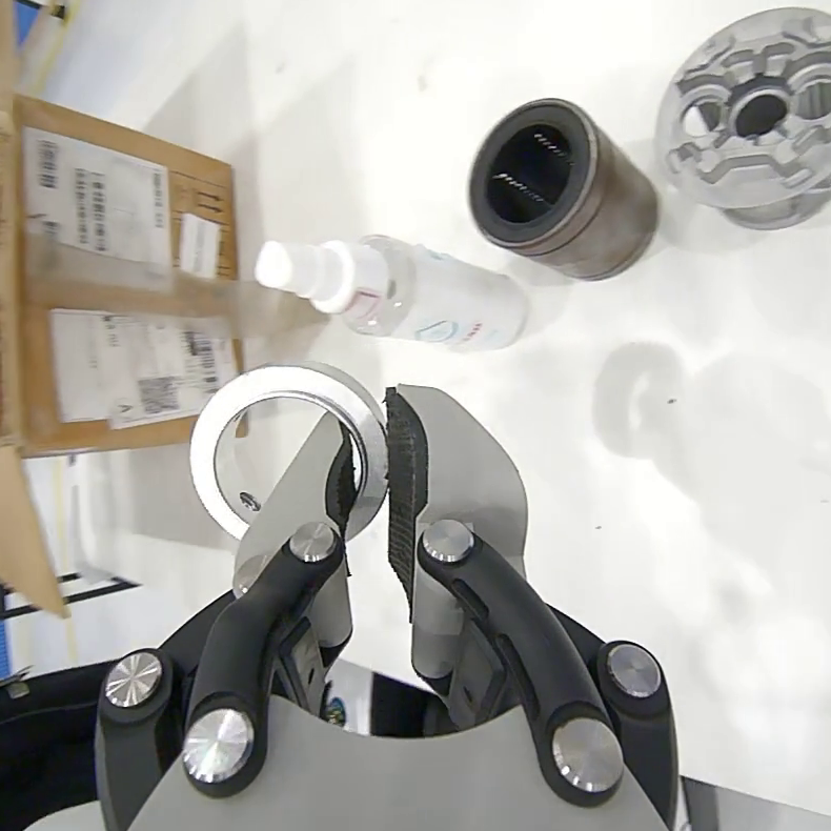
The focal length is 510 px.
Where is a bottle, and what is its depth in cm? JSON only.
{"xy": [408, 296], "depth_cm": 18.9}
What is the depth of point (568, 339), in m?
0.241
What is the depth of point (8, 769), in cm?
77.5
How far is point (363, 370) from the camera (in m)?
0.336
